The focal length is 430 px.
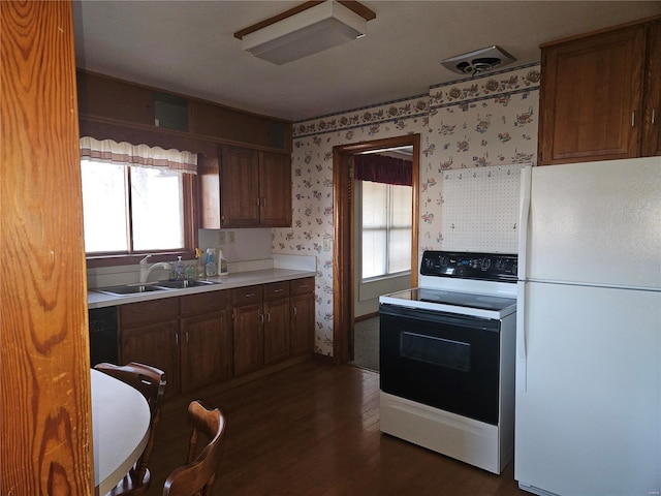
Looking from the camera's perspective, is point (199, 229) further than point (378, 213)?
No

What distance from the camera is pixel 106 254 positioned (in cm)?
327

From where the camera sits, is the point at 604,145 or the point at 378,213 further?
the point at 378,213

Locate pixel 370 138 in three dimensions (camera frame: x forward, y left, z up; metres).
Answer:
(3.76, -0.35, 0.95)

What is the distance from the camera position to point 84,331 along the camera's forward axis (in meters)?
0.55

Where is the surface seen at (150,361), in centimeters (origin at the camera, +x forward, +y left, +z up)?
(294, 123, -77)

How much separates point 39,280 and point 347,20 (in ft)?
6.24

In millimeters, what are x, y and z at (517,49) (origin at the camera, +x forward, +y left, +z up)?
(2486, -1079, 1145)

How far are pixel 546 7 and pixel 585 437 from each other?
6.57ft

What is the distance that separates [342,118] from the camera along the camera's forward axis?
393 centimetres

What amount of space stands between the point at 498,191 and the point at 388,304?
3.47 feet

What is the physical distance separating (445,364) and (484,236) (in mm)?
972

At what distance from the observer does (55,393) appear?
520 mm

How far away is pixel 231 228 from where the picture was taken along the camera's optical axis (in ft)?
12.9

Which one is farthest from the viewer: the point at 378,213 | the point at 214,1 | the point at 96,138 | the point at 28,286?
the point at 378,213

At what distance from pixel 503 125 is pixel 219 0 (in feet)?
6.22

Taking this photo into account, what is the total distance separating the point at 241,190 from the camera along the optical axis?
3.86 metres

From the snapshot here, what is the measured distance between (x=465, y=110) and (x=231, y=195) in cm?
203

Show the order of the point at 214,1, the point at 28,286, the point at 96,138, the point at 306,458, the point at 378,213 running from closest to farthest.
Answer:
1. the point at 28,286
2. the point at 214,1
3. the point at 306,458
4. the point at 96,138
5. the point at 378,213

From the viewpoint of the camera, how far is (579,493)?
79.9 inches

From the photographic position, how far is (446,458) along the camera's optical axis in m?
2.50

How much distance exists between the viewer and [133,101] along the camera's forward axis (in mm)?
3074

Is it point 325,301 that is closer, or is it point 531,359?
point 531,359
